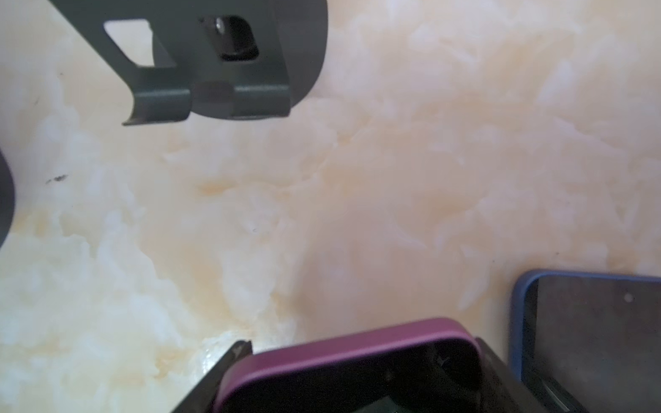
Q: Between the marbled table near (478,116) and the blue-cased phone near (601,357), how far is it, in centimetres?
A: 10.3 centimetres or so.
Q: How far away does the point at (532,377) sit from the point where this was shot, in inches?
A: It's about 4.2 inches away.
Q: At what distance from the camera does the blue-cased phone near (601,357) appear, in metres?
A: Its depth is about 0.105 metres.
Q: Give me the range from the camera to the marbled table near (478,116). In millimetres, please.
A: It's 124 millimetres away.
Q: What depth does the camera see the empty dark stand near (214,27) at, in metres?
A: About 0.095 metres.
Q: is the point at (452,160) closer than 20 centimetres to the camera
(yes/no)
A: yes
